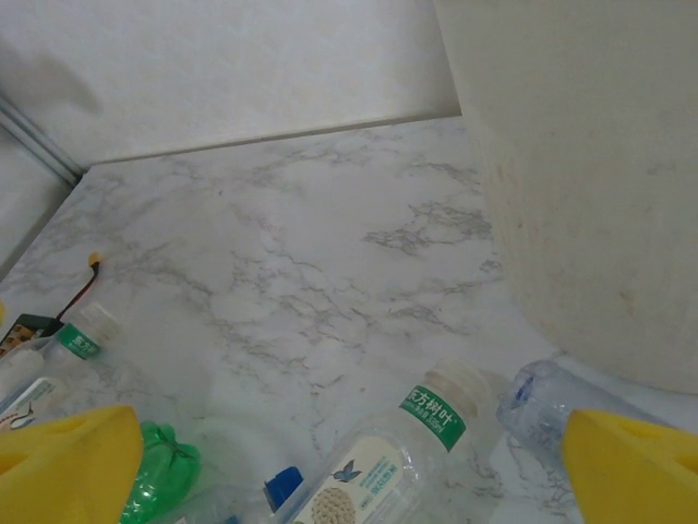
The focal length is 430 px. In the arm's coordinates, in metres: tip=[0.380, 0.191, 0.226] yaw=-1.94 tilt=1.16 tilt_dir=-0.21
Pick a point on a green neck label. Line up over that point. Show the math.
Green neck label: at (422, 403)
Going straight down, the gripper lands: below the image
Gap right in the image ≈ -0.014 m
Gap up in the image ≈ 0.072 m
Image right, in the arm's axes = (cos(yaw), sin(yaw)) = (cos(-1.94), sin(-1.94)) = (-0.361, -0.933)
Image up, in the arm's axes = (-sin(yaw), cos(yaw)) = (0.933, -0.361)
Move = gap right × image right + gap up × image up = -0.014 × (-0.361, -0.933) + 0.072 × (0.933, -0.361) = (0.072, -0.013) m
Target = tip + move = (0.380, 0.191) + (0.072, -0.013) = (0.452, 0.178) m
Length of the move = √(0.072² + (-0.013)²) = 0.073 m
Lined up to begin with (within 0.02 m)? 0.073 ≥ 0.02, so no
